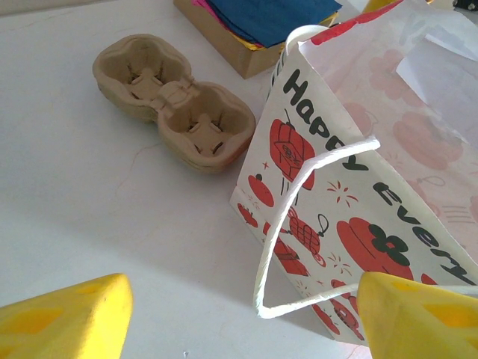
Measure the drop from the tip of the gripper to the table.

about 26.3 centimeters

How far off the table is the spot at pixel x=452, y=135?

about 20.5 centimeters

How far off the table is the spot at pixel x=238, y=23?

about 6.4 centimeters

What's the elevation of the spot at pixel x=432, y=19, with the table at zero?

about 25.4 centimeters

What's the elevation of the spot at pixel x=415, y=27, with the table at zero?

about 24.5 centimeters

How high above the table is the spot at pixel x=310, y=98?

about 24.7 centimeters

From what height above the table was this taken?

about 36.0 centimeters

